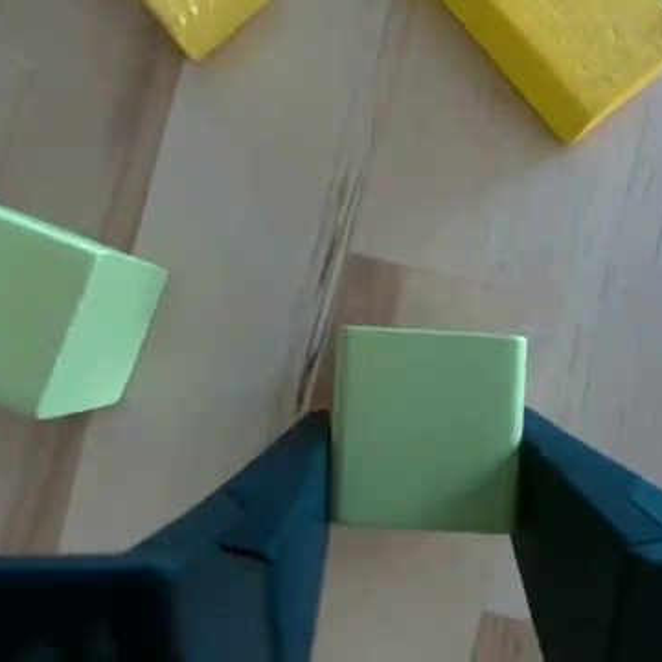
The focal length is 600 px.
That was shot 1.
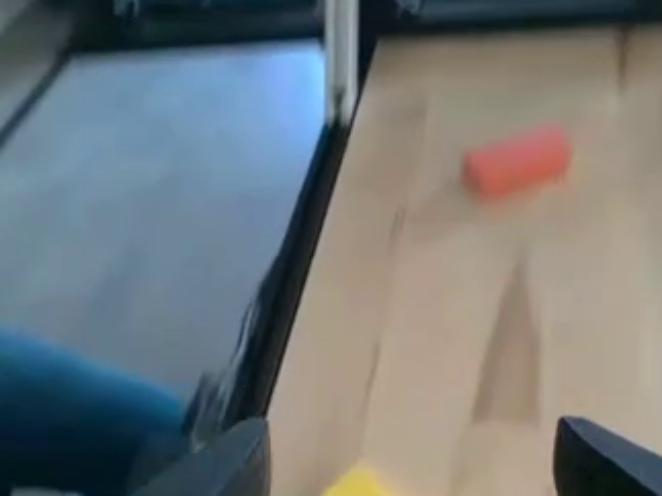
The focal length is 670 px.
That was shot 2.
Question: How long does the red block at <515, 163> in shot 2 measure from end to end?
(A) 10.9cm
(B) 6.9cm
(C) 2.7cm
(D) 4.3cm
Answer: (B)

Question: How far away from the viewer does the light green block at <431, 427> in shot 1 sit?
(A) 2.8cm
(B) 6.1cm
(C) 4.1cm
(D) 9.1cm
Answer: (D)

